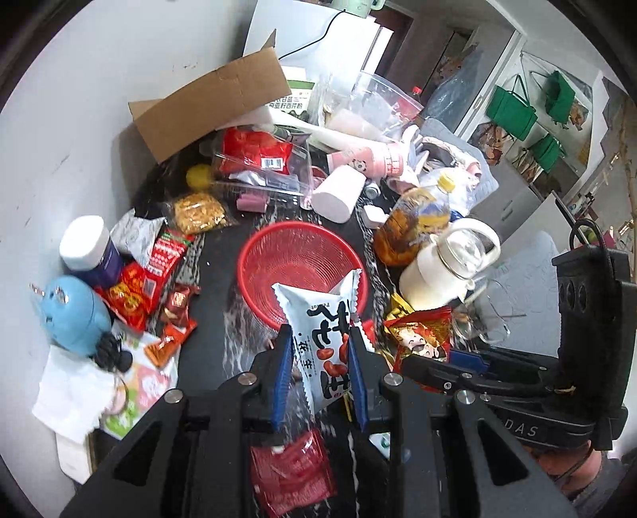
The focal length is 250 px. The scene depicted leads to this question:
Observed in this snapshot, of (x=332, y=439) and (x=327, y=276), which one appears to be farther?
(x=327, y=276)

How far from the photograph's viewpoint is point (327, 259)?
393 millimetres

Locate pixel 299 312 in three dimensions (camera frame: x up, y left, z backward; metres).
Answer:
(-0.019, 0.008, -0.109)

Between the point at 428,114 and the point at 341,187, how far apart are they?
1.900 meters

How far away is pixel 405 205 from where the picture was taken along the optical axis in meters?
0.371

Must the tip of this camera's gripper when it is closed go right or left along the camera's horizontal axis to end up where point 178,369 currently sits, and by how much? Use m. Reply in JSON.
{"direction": "left", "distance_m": 0.174}

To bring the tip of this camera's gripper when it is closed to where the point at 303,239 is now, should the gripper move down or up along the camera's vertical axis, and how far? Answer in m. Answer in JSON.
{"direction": "up", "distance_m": 0.082}

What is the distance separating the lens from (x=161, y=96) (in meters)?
0.348

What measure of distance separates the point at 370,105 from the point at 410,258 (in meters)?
0.400

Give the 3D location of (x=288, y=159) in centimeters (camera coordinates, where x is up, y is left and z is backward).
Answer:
(21.4, 5.6, -44.2)

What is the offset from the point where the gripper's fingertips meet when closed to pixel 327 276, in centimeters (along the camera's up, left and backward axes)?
(2.4, -1.6, -26.7)

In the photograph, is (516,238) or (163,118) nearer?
(163,118)

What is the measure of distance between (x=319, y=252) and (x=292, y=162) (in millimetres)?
201

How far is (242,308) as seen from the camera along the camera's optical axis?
330 millimetres

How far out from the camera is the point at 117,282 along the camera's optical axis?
262mm

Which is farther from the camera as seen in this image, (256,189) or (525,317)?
(525,317)

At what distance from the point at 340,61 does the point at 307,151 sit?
21.74 inches

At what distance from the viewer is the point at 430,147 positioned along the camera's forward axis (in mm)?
633

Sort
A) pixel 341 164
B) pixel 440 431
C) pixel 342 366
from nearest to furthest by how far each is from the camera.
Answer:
pixel 440 431 < pixel 342 366 < pixel 341 164

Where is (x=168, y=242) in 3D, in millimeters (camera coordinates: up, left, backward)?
(44, 237, -336)

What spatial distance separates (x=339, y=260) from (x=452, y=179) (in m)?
0.229

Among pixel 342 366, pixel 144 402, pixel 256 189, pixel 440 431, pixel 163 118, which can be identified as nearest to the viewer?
pixel 440 431

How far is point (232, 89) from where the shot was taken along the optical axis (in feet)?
0.853

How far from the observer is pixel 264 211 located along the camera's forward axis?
1.426 ft

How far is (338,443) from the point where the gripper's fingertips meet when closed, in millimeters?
231

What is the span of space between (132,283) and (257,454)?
10.87 inches

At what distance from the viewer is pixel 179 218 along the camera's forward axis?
352mm
